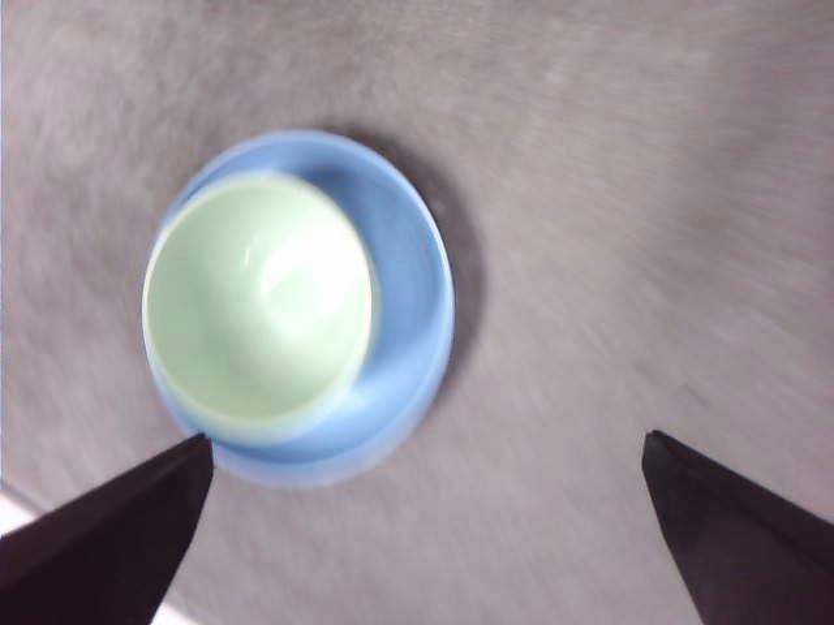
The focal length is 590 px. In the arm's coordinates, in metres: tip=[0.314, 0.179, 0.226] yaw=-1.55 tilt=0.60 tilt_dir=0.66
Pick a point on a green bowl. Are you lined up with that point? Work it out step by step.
Green bowl: pixel (258, 293)
Going straight down, the gripper lands at: (569, 403)
Error right in the picture ≈ -0.177 m
Error up in the picture ≈ 0.061 m
Picture right, in the arm's axes = (cos(yaw), sin(yaw)) = (cos(-1.55), sin(-1.55)) = (0.021, -1.000)
Picture up, in the arm's axes = (-sin(yaw), cos(yaw)) = (1.000, 0.021)
Move = error right × picture right + error up × picture up = -0.177 × (0.021, -1.000) + 0.061 × (1.000, 0.021) = (0.057, 0.178) m
Target = tip + move = (0.314, 0.179) + (0.057, 0.178) = (0.371, 0.357) m
Length of the move = √(0.057² + 0.178²) = 0.187 m
Lined up (within 0.02 m)? 0.187 ≥ 0.02, so no
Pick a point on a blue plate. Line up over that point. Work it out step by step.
Blue plate: pixel (386, 402)
Going straight down, the gripper lands at: (569, 403)
Error right in the picture ≈ -0.098 m
Error up in the picture ≈ -0.002 m
Picture right, in the arm's axes = (cos(yaw), sin(yaw)) = (cos(-1.55), sin(-1.55)) = (0.021, -1.000)
Picture up, in the arm's axes = (-sin(yaw), cos(yaw)) = (1.000, 0.021)
Move = error right × picture right + error up × picture up = -0.098 × (0.021, -1.000) + (-0.002) × (1.000, 0.021) = (-0.004, 0.098) m
Target = tip + move = (0.314, 0.179) + (-0.004, 0.098) = (0.310, 0.277) m
Length of the move = √((-0.004)² + 0.098²) = 0.098 m
Lined up to begin with (within 0.02 m)? 0.098 ≥ 0.02, so no
